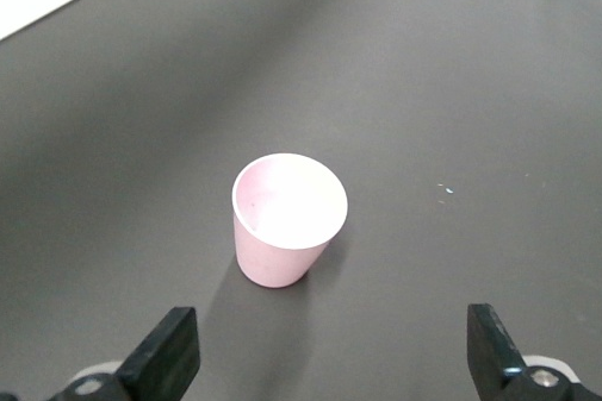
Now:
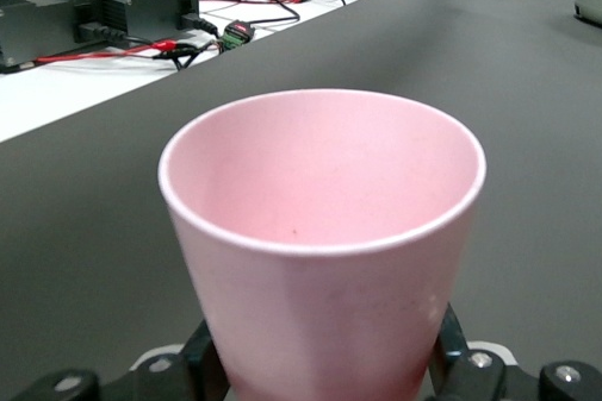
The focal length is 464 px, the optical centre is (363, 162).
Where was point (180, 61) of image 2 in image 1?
out of view
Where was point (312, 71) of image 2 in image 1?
out of view
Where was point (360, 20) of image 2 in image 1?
out of view
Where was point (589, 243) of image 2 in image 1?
[443, 124]
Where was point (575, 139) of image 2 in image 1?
[465, 45]
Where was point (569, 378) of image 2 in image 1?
on the gripper
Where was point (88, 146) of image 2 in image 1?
[107, 28]
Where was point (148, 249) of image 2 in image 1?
[169, 109]
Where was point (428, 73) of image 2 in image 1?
out of view
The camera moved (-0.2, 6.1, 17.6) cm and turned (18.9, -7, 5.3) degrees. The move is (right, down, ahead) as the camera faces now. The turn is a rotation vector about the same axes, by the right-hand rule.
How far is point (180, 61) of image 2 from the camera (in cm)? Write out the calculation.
Match in image 1: out of view, so can't triangulate
Depth by eye ≈ 51.3 cm
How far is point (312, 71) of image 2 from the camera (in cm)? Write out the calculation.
Match in image 1: out of view, so can't triangulate
Depth by eye ≈ 54.6 cm
